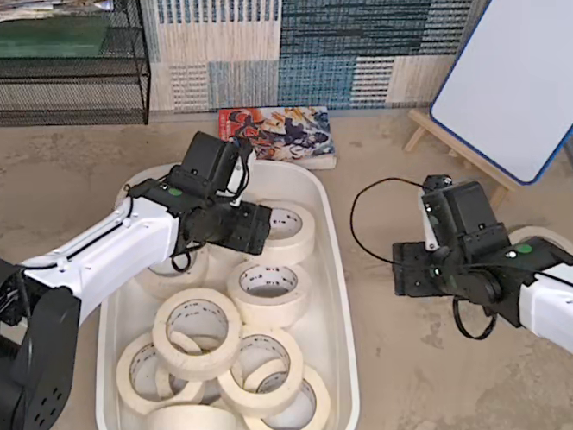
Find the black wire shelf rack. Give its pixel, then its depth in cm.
(41, 22), 82.8 cm
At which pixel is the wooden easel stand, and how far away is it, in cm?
(424, 124), 111.6 cm
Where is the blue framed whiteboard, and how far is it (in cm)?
(544, 37), 87.7 cm
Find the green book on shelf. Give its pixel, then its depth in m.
(64, 34), 1.041 m
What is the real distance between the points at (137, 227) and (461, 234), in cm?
33.8
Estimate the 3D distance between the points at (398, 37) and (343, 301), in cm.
51.9
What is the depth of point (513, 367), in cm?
92.2
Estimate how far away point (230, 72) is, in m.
1.210
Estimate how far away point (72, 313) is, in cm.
52.0
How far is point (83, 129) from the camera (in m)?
1.220
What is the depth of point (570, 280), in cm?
58.0
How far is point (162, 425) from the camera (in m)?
0.780
